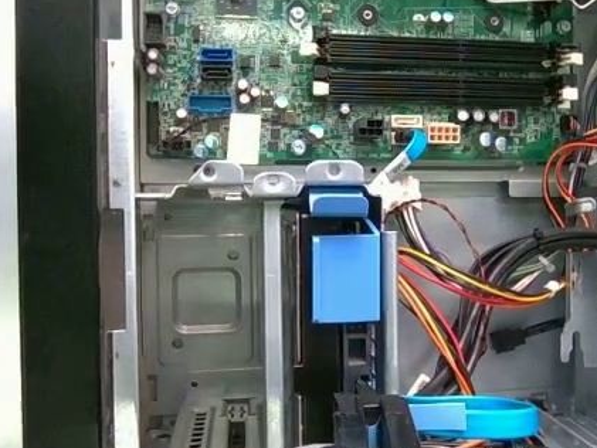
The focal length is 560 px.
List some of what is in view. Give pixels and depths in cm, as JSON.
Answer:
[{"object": "disk", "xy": [348, 268], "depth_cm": 16.9}]

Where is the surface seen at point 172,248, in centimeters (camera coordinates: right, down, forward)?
(-6.9, 1.4, 31.6)

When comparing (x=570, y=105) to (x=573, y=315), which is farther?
(x=570, y=105)

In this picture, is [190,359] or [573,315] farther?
[190,359]

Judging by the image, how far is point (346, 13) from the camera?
1.001 ft

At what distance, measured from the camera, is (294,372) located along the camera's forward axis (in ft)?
0.565

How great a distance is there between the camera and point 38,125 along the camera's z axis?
14.2 cm

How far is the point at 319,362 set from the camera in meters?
0.173

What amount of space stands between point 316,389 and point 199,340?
0.159 metres

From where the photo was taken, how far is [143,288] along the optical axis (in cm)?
31.5

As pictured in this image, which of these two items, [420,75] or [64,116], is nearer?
[64,116]

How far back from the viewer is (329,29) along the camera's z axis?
0.303 meters

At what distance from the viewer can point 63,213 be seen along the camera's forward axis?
144 millimetres

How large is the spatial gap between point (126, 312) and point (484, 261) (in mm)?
199

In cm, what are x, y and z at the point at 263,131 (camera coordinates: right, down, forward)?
(-1.9, -5.0, 30.1)

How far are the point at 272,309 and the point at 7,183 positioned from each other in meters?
0.209

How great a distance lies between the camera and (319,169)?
164mm

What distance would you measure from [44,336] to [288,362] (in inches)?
2.66
